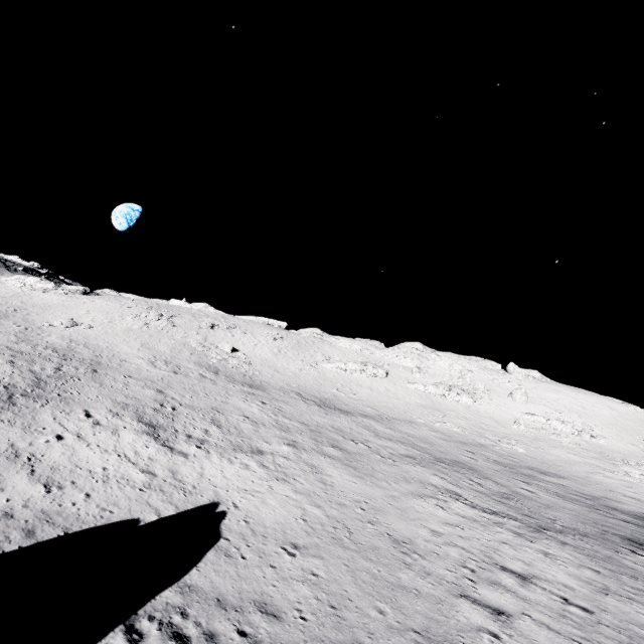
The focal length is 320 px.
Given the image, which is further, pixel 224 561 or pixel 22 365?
pixel 22 365

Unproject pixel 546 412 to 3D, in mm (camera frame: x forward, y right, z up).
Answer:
(53562, 37410, -14981)

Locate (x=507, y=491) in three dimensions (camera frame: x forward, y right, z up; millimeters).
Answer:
(24312, 14018, -12802)

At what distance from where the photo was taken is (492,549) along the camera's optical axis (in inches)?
603

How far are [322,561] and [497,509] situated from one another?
1327 cm

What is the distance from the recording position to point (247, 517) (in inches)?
612

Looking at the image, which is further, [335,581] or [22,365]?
[22,365]

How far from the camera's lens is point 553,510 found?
21969 mm

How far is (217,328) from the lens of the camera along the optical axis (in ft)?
198

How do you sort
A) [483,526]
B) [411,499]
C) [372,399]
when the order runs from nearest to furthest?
[483,526] → [411,499] → [372,399]

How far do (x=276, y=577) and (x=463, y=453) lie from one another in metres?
29.2

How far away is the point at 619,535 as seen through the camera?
771 inches

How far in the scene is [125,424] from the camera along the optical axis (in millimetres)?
22062

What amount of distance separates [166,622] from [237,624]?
205cm

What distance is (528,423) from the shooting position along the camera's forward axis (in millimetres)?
50500

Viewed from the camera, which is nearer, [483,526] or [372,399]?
[483,526]

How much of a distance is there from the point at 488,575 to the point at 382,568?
14.6 feet

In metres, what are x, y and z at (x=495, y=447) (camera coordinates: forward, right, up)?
(40.62, 21.90, -15.81)

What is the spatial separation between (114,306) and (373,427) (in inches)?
1981

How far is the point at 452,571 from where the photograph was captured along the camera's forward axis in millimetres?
13391

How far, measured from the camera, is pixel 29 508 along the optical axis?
507 inches

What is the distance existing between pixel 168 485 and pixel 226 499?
126 inches

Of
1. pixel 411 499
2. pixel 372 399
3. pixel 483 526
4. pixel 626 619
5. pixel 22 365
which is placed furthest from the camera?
pixel 372 399
